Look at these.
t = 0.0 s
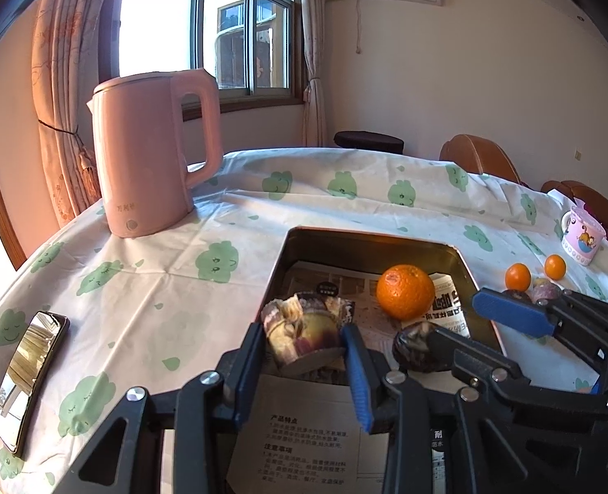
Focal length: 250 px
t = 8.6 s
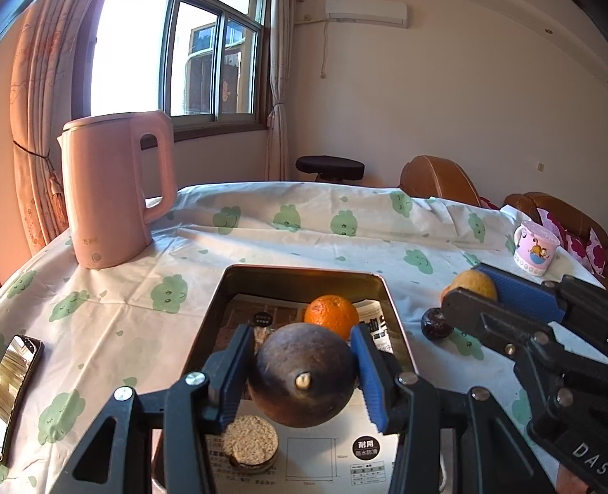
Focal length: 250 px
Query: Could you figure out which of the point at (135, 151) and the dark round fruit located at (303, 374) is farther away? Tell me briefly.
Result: The point at (135, 151) is further away.
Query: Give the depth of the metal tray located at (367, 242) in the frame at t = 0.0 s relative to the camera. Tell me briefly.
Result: It's 20.9 centimetres away.
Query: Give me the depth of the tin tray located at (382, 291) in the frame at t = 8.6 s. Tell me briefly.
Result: 22.1 centimetres from the camera.
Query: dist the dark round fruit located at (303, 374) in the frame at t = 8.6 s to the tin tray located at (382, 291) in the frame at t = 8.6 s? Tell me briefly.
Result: About 15.7 centimetres, straight-line.
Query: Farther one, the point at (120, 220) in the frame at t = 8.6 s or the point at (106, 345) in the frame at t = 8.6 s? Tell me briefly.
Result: The point at (120, 220) in the frame at t = 8.6 s, I'd say.
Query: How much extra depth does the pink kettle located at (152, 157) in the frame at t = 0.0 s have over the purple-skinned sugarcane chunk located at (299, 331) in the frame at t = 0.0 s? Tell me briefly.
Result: The gap is 16.5 centimetres.
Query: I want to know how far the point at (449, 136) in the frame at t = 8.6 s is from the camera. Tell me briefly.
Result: That's 201.6 centimetres.
